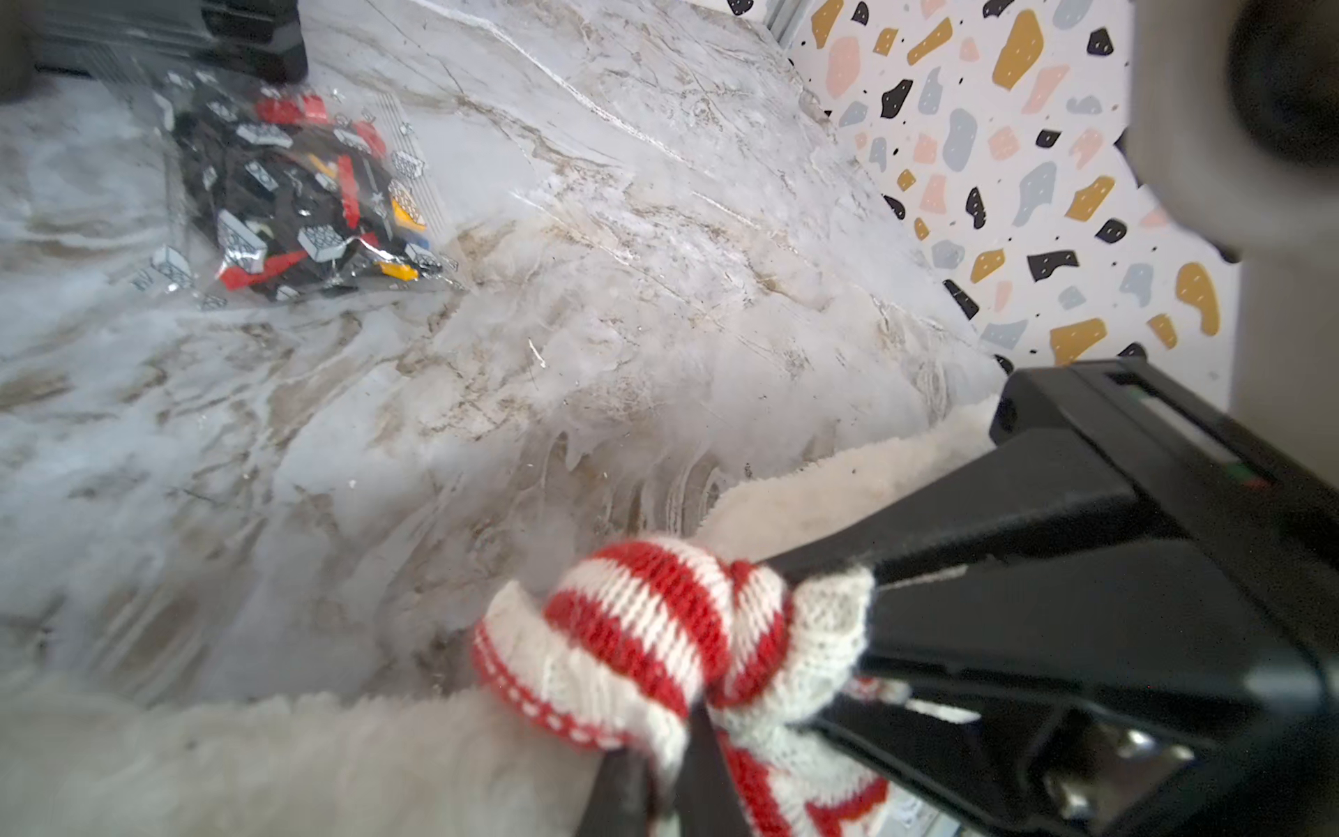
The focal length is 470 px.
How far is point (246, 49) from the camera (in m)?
0.230
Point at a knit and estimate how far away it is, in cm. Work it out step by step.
Location: (662, 629)
Endpoints: (473, 649), (826, 704)
Size in pixels = √((826 - 473)² + (704 - 649)²) = 357 px
Real size ≈ 6.2 cm
Distance = focal length · real size / size in pixels = 470 · 6.2 / 357 = 8.2 cm
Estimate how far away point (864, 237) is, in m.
0.497
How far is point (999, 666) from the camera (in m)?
0.068
